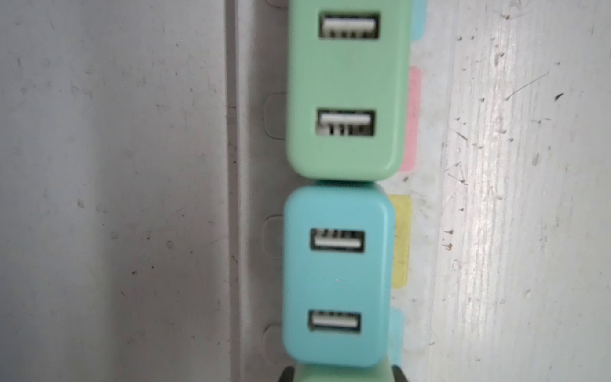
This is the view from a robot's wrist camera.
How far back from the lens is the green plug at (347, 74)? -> 6.8 centimetres
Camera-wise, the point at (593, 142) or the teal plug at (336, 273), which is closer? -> The teal plug at (336, 273)
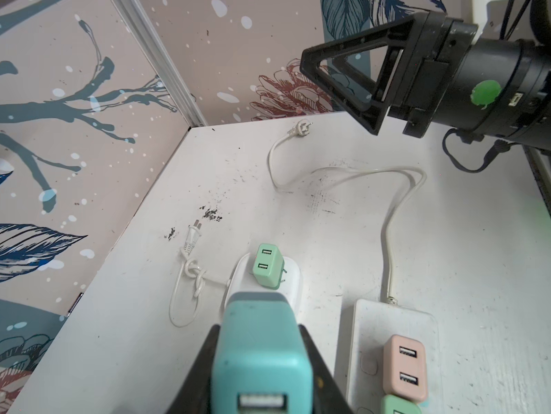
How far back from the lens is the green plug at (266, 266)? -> 28.5 centimetres
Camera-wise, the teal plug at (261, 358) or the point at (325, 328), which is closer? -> The teal plug at (261, 358)
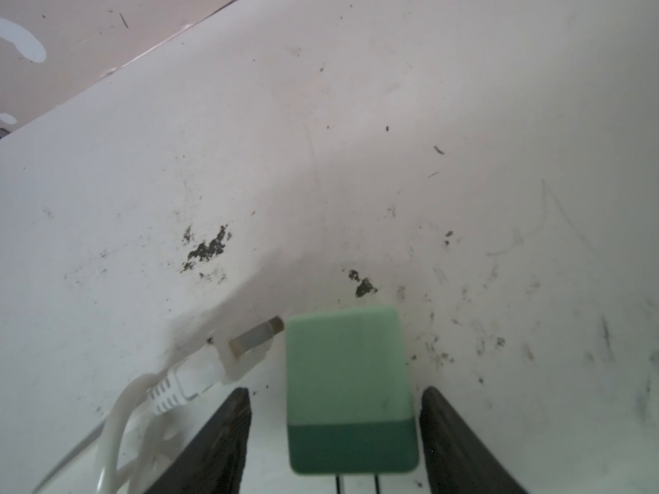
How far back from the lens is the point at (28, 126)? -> 19.4 centimetres
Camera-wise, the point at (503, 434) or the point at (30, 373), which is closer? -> The point at (503, 434)
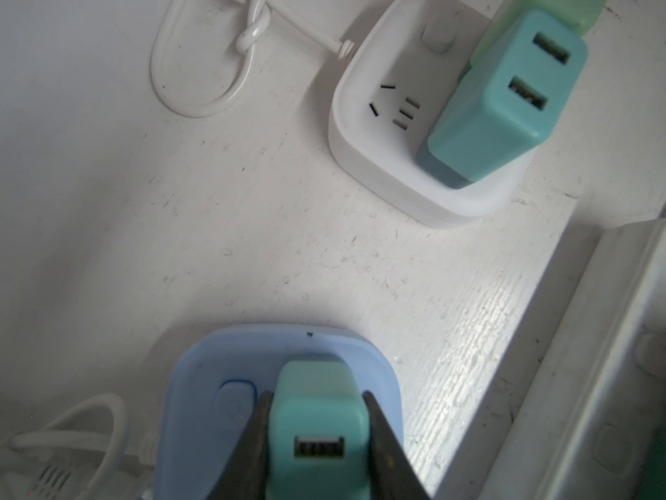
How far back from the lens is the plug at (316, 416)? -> 7.2 centimetres
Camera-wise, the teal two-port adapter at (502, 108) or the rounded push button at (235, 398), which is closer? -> The teal two-port adapter
